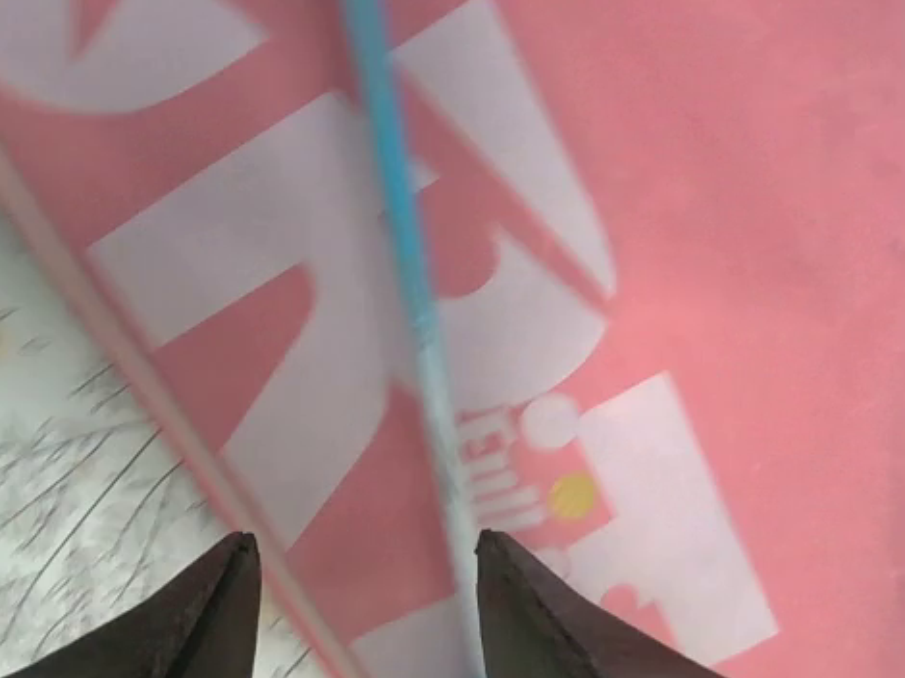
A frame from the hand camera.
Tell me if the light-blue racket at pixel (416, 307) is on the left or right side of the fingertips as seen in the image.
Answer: right
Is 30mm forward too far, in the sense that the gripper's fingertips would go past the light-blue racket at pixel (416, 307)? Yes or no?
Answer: no
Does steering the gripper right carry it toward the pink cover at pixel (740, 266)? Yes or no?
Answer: yes
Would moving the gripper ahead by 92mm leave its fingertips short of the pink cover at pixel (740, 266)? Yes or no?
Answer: no
